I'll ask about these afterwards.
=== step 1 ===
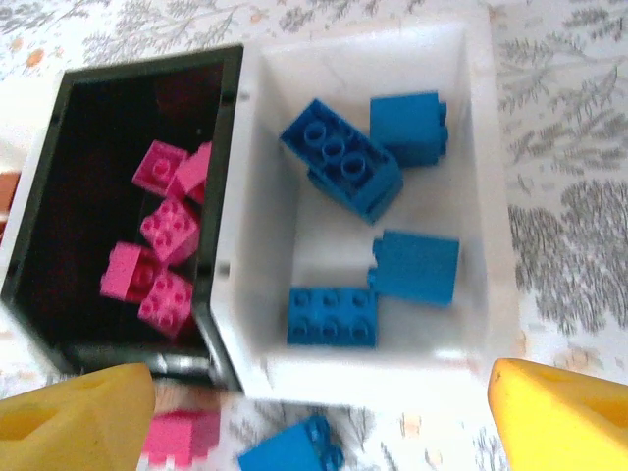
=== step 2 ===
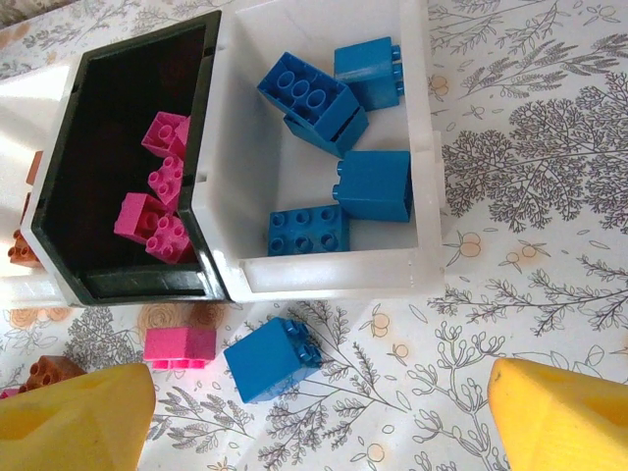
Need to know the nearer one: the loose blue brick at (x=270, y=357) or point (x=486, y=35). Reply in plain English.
Pretty sure it's the loose blue brick at (x=270, y=357).
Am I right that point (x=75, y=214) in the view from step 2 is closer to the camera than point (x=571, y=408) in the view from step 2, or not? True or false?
false
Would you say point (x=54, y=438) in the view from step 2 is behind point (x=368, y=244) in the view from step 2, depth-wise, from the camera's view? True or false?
false
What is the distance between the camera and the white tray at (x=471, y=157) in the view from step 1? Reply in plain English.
Roughly 16.7 centimeters.
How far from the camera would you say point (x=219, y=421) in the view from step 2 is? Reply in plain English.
Somewhere near 23.8 centimeters.
